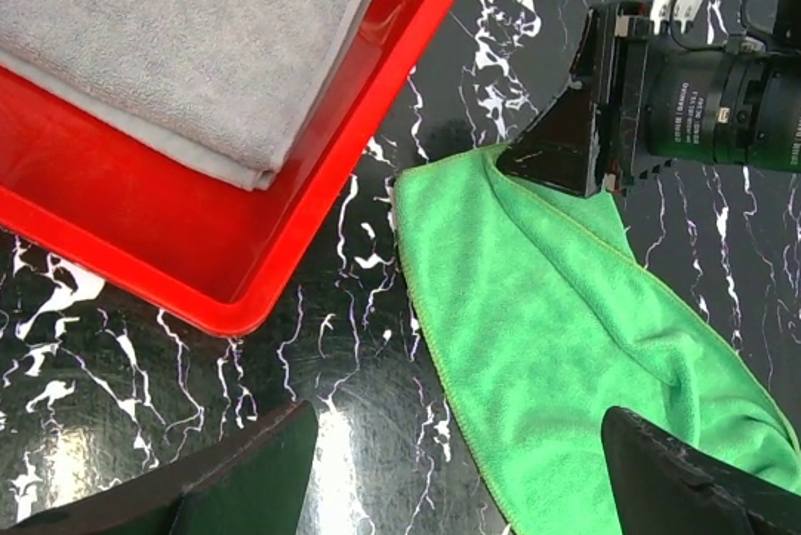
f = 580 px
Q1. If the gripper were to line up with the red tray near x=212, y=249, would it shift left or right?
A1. left

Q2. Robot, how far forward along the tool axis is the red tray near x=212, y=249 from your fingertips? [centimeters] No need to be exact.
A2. 17 centimeters

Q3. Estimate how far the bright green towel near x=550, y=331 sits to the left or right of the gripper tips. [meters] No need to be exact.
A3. right: 0.06 meters

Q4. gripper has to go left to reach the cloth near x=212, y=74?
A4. yes

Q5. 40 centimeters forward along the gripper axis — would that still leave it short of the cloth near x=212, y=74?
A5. no

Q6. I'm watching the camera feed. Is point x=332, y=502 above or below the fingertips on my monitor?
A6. below

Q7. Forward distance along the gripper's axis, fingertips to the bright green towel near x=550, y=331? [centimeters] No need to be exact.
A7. 20 centimeters

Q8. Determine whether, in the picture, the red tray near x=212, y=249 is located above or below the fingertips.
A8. above

